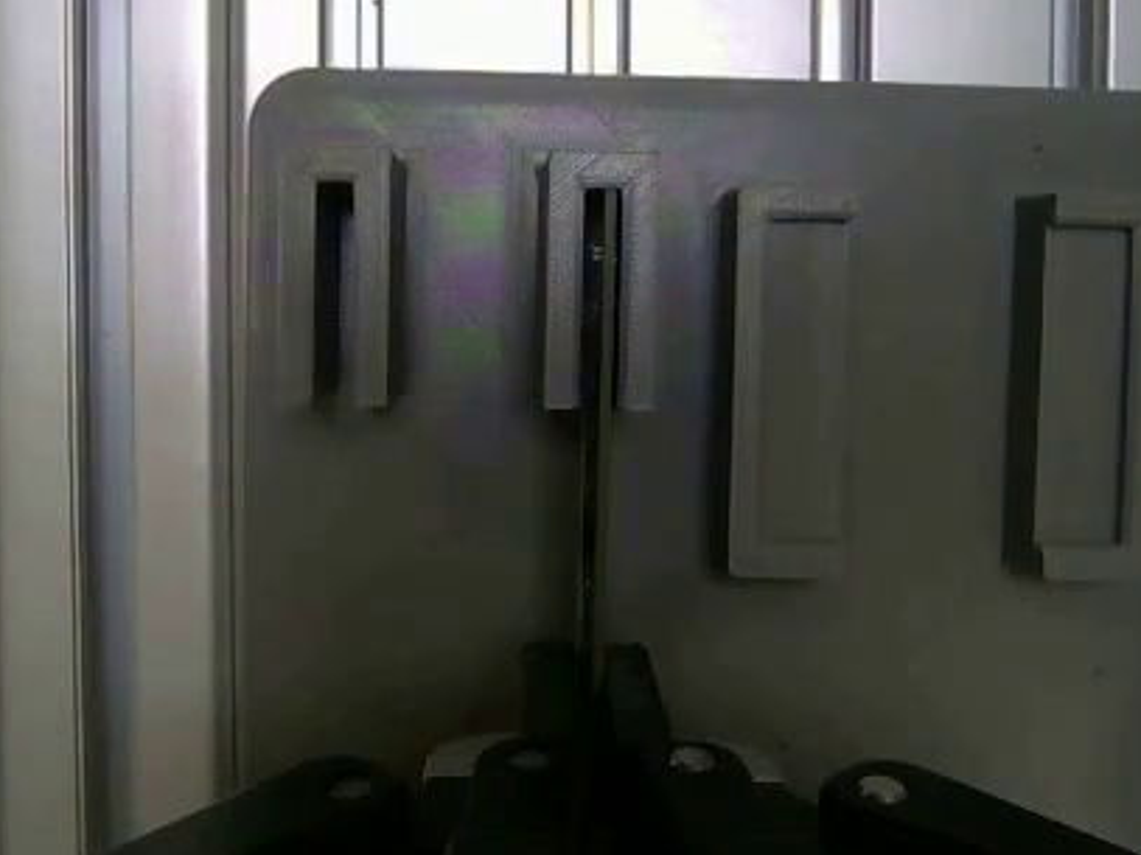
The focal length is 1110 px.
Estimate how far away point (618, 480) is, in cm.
17.2
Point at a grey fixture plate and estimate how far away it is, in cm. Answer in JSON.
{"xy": [1030, 553], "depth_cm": 16.9}
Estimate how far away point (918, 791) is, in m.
0.101
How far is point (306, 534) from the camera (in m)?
0.172
